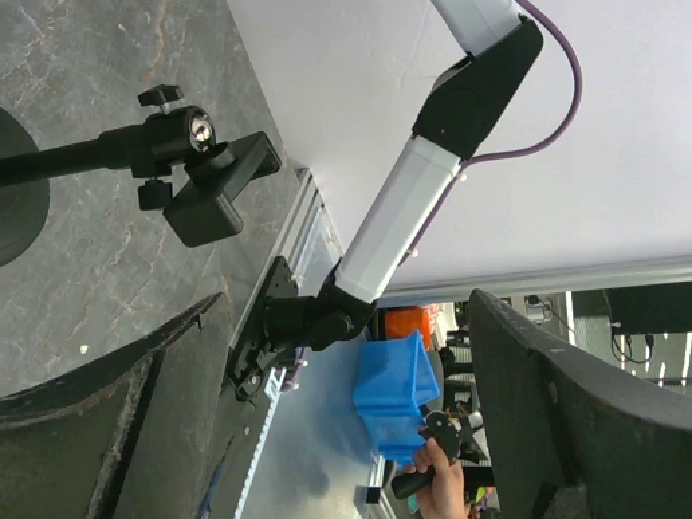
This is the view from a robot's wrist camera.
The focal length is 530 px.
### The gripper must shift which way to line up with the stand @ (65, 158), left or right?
left

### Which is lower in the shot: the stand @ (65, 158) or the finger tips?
the finger tips

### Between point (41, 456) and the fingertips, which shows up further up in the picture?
the fingertips

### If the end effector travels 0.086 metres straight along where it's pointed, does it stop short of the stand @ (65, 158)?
yes

